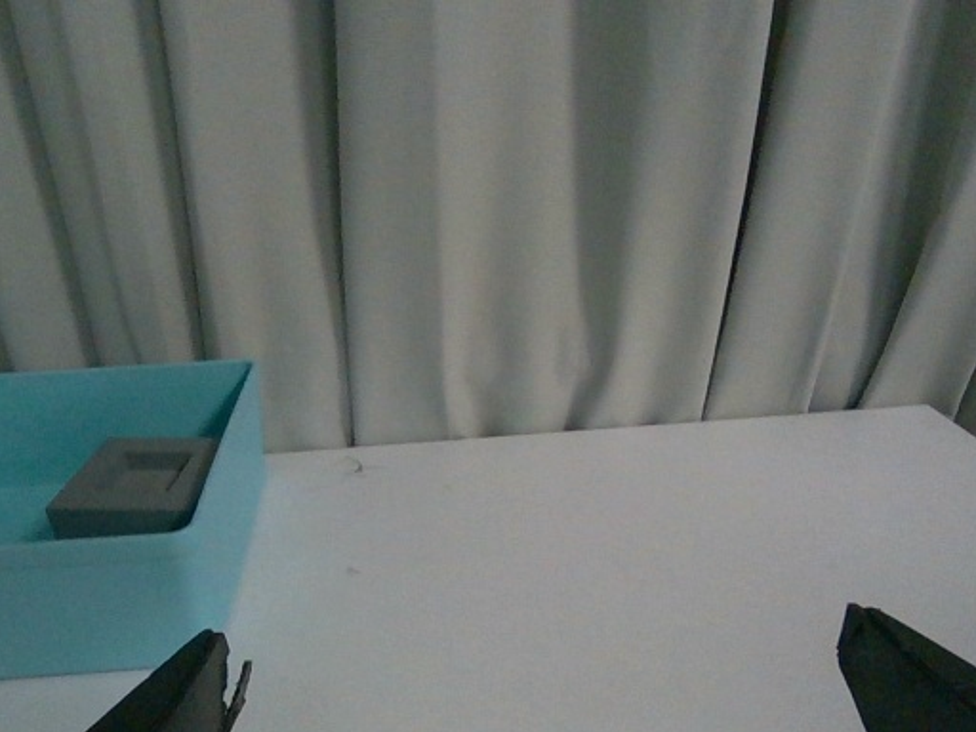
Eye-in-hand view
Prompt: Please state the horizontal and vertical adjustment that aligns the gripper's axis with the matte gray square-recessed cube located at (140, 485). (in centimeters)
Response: left 20.5 cm, then down 18.6 cm

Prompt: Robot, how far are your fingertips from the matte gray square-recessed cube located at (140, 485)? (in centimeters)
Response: 43.9 cm

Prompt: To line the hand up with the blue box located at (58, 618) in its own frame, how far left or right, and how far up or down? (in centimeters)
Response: left 22.8 cm, then down 22.1 cm

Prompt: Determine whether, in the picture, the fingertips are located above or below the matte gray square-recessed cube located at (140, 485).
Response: below

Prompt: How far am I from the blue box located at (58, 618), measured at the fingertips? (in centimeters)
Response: 40.5 cm

